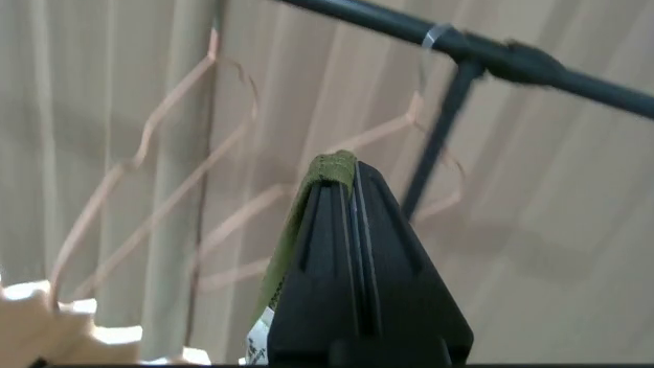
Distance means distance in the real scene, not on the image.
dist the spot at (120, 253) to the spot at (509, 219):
40 inches
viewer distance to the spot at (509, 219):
28 inches
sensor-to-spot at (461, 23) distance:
23 inches
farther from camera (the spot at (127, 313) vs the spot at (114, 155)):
The spot at (127, 313)
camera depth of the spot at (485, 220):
28 inches
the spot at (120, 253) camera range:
38 inches
